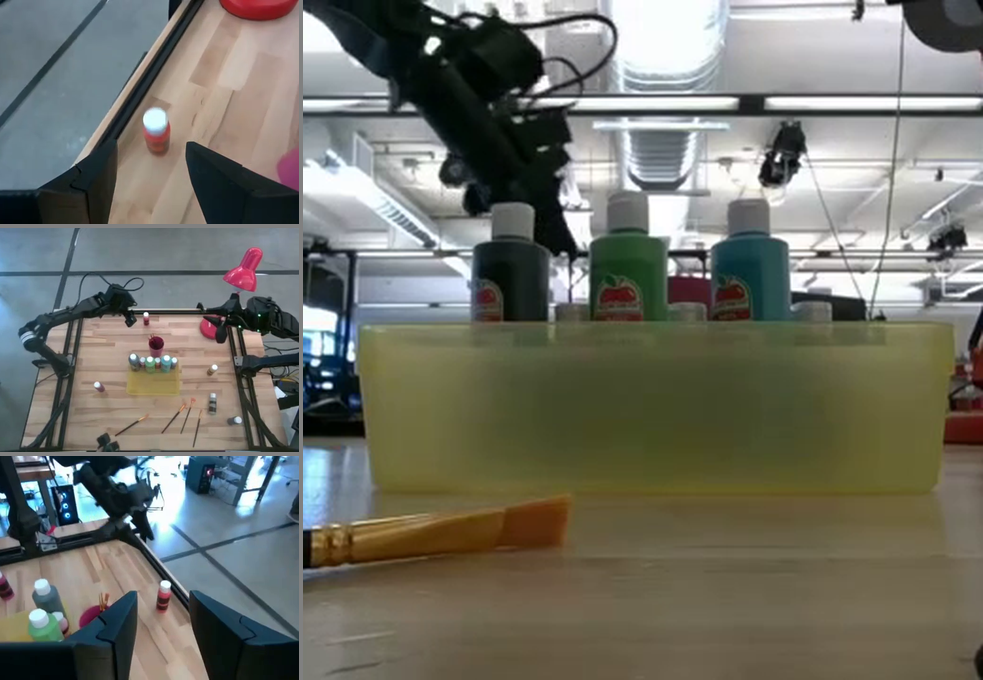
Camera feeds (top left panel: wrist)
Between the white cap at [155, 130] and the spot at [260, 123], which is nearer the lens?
white cap at [155, 130]

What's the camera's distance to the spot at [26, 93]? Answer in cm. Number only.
142.5

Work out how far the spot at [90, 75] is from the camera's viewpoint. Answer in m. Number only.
1.443

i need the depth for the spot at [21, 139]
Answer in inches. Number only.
49.7

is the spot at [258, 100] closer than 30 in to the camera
Yes

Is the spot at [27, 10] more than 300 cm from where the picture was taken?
No

